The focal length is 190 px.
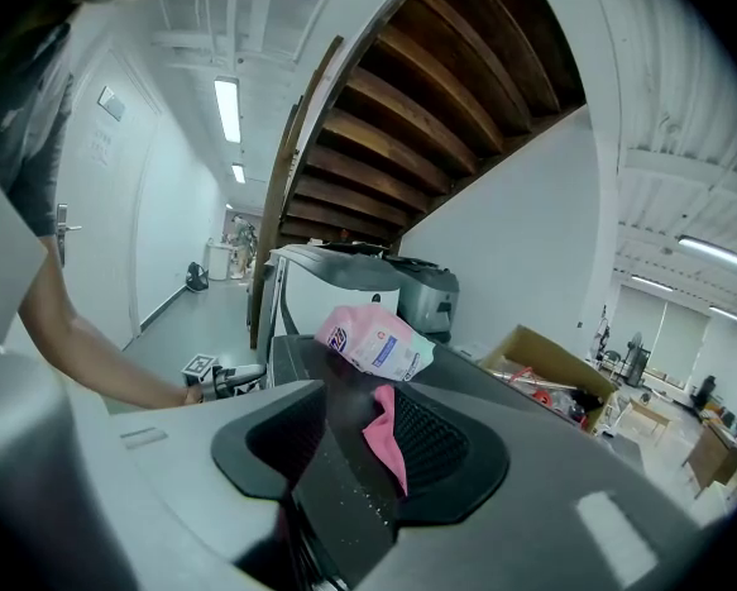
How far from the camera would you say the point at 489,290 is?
1236 mm

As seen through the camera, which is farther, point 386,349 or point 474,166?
point 474,166

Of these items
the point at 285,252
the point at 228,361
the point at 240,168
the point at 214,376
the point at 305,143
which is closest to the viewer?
the point at 214,376

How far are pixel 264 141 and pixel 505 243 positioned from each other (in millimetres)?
3236

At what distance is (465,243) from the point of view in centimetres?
139.1

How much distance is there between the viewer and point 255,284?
5.029 ft

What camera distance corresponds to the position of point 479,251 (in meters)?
1.30

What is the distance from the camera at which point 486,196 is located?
48.12 inches

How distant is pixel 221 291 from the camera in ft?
9.50

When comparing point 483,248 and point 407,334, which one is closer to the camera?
point 407,334

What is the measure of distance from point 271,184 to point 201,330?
5.519 ft

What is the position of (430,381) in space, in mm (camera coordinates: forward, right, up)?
(408, 142, -196)

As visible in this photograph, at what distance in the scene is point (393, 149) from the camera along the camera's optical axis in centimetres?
107.2

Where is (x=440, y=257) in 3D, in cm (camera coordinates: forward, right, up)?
(159.6, 62.7, 32.8)

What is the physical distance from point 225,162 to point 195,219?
1339mm

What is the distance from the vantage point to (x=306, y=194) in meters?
1.30

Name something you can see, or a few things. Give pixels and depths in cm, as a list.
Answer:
- pink cloth (386,441): 21.9 cm

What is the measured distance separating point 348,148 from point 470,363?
1.35 metres
